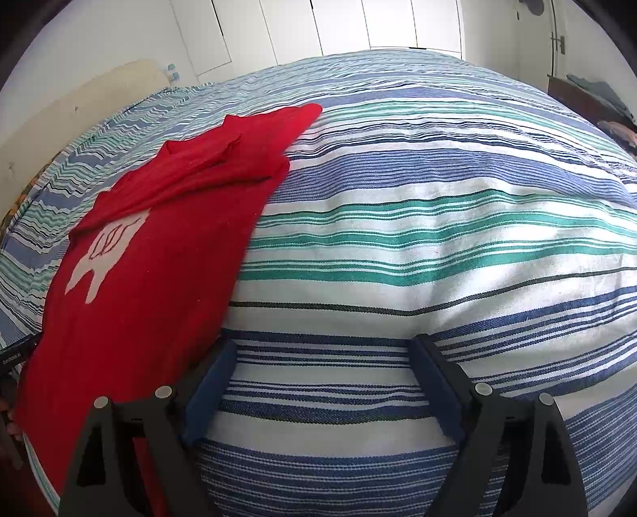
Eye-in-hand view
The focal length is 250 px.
range to the sweater at (156,254):
5.7 inches.
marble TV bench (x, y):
No marble TV bench in this image.
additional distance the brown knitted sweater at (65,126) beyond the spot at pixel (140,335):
Can't see any brown knitted sweater.
the spot at pixel (450,252) ↔ the spot at pixel (163,153) distance:
17.2 inches.
